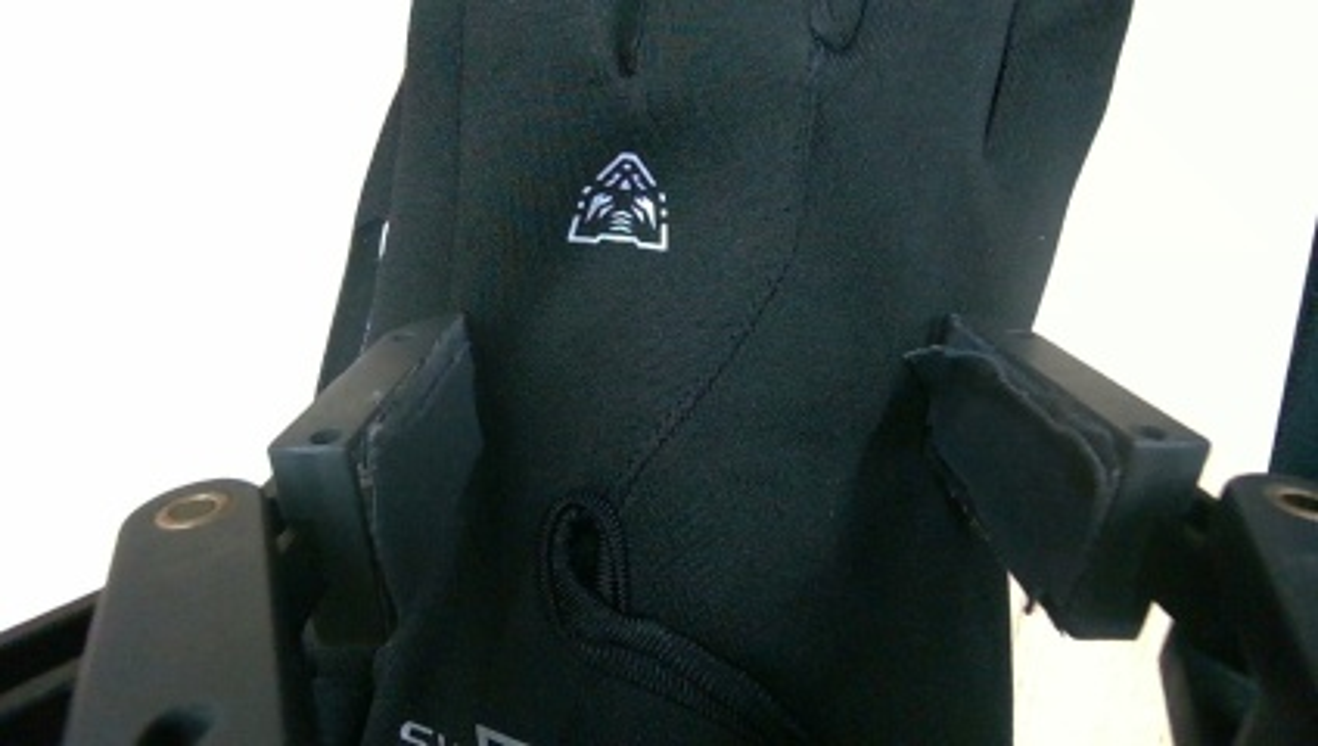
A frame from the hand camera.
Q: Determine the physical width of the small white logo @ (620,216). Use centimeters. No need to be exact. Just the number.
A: 1
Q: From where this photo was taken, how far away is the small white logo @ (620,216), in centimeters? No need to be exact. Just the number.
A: 9
